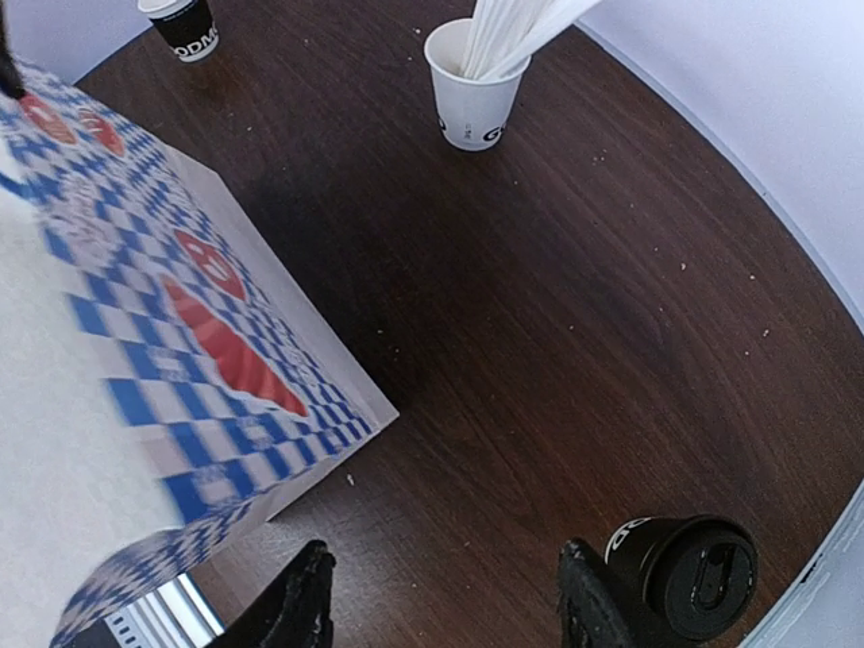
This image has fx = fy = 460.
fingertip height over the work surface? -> 0.266m
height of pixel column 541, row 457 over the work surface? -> 0.000m
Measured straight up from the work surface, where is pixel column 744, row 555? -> 0.122m
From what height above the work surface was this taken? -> 0.369m
